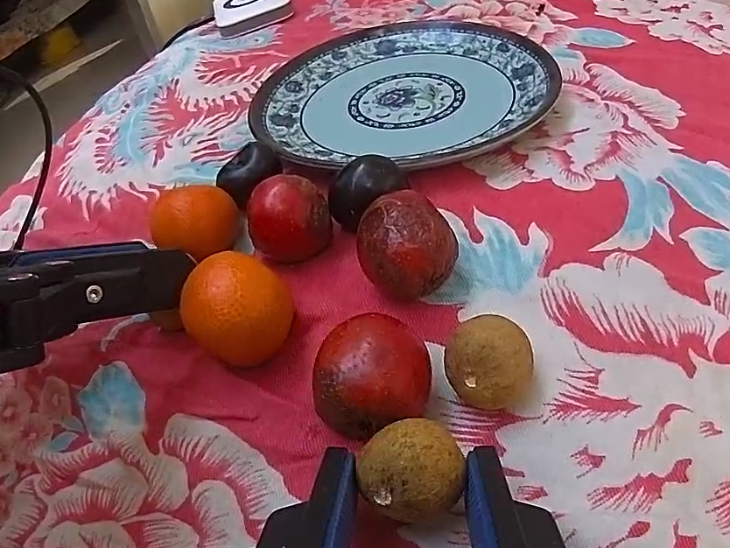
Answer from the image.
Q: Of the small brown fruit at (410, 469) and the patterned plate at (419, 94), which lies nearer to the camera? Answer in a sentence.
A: Of the patterned plate at (419, 94) and the small brown fruit at (410, 469), the one nearer the lens is the small brown fruit.
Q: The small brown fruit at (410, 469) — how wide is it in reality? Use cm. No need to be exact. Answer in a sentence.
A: Side to side, the width of the small brown fruit at (410, 469) is about 2 cm.
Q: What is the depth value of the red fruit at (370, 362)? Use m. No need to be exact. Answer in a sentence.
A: The distance between the lens and the red fruit at (370, 362) is 0.13 m.
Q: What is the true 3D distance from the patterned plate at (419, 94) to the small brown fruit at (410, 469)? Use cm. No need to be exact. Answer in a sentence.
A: distance from the patterned plate at (419, 94) to the small brown fruit at (410, 469) is roughly 20 cm
